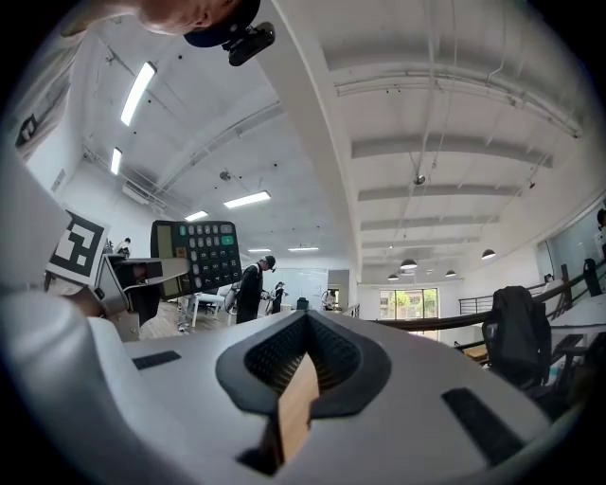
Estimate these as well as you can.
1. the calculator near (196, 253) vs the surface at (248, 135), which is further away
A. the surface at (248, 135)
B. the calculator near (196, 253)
A
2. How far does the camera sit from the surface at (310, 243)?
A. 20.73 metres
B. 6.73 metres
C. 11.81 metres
B
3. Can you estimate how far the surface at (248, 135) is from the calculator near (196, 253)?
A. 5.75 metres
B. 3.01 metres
B
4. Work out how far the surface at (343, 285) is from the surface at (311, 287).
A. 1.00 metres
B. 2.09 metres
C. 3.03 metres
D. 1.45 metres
D
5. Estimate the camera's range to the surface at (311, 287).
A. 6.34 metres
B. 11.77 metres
A
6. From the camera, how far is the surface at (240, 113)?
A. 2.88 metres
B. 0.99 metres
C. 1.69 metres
C
